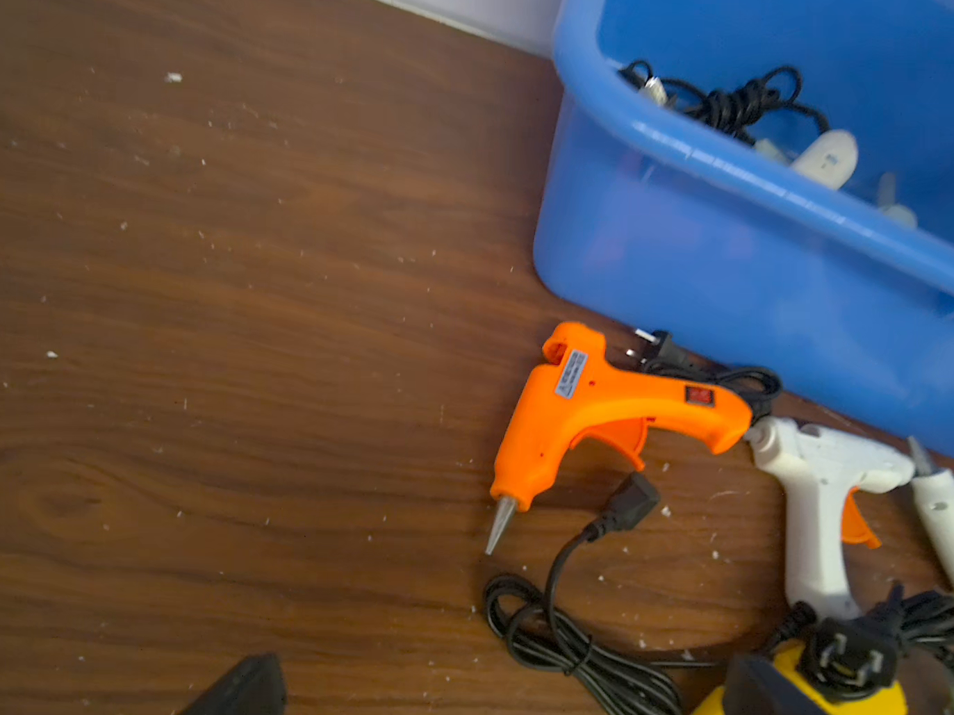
Looking at a transparency of this image from the side where it reads correctly, is the big white glue gun near x=825, y=462 to the left or right? right
Seen from the camera, would moving rightward make the gripper's sideways miss of the orange trigger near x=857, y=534 worse? no
Which way would a fan aimed from the orange trigger at the orange glue gun near x=584, y=398 push the air, right or left as seen by the camera? left
If a detector's box for the big white glue gun near x=825, y=462 landed squarely on the orange glue gun near x=584, y=398, is the box displaced to the right or left of where it belongs? left
